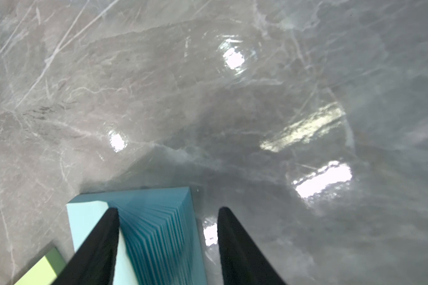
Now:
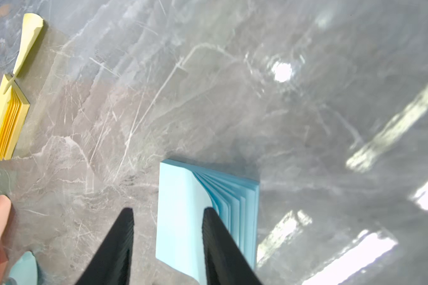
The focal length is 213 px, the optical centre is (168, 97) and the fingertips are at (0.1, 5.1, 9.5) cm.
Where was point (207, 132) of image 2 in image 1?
[167, 79]
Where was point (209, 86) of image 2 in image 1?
[189, 17]
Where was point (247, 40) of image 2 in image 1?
out of view
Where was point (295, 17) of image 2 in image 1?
out of view
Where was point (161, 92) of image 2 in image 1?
[117, 3]
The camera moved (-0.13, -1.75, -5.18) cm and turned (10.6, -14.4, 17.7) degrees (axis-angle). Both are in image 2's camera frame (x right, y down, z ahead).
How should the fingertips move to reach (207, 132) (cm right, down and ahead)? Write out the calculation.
Match in image 1: (167, 79)
Lens distortion: small, but non-square pixels can throw off triangulation
Depth by eye ≈ 16.9 cm
Right of the camera ≈ 3.1 cm
Down from the camera ≈ 2.6 cm
From the fingertips = (right, down, depth) - fingertips = (3.1, 2.6, 16.9) - (0.1, 5.1, 9.5) = (3.0, -2.5, 7.4) cm
Would closing now pinch that exact spot? no
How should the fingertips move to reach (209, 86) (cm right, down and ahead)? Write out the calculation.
Match in image 1: (189, 17)
Lens distortion: small
With the camera's turn undone = (189, 17) rotated by (-10.6, 14.4, -17.7) degrees = (222, 46)
Parallax in y = 46 - 86 = -40 px
Pixels from centre = 46 - 97 = -51 px
Depth = (focal length · move down - pixels from centre · move ahead) / parallax = (213 · (-1.75) - (-51) · (-5.18)) / (-40) = (-372.75 - 264.18) / (-40) = -636.93 / (-40) = 15.9 cm
Right of the camera = (x - centre x) · depth / focal length = (209 - 168) · 15.9 / 213 = 3.1 cm
Down from the camera = (y - centre y) · depth / focal length = (86 - 97) · 15.9 / 213 = -0.8 cm
From the fingertips = (right, down, depth) - fingertips = (3.1, -0.8, 15.9) - (0.1, 5.1, 9.5) = (3.0, -5.9, 6.4) cm
Would closing now pinch that exact spot? no
